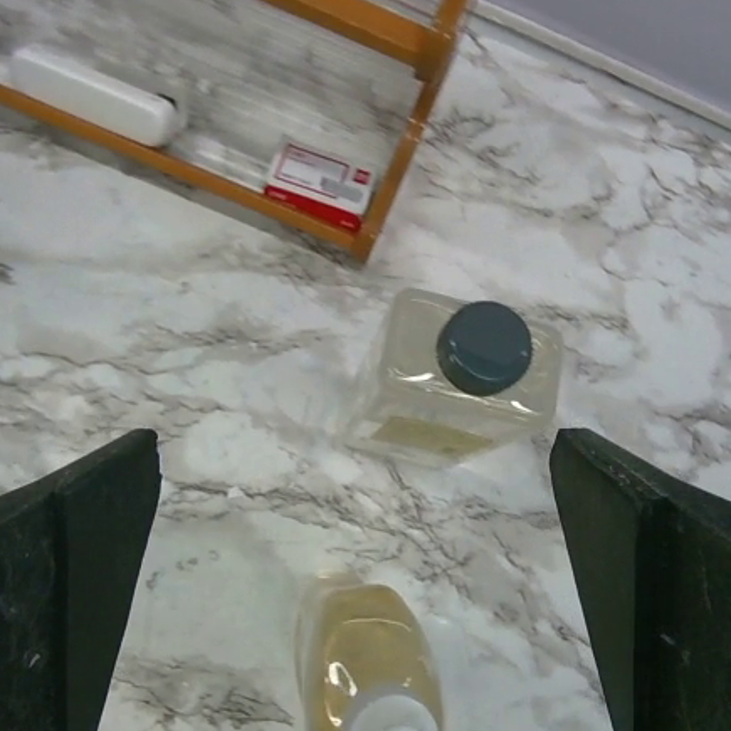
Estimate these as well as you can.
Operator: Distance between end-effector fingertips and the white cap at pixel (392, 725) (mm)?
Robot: 113 mm
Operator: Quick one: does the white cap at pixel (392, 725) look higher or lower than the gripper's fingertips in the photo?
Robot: lower
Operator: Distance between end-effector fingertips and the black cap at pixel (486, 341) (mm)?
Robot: 113 mm
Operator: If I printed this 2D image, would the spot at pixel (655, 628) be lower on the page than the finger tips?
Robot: yes
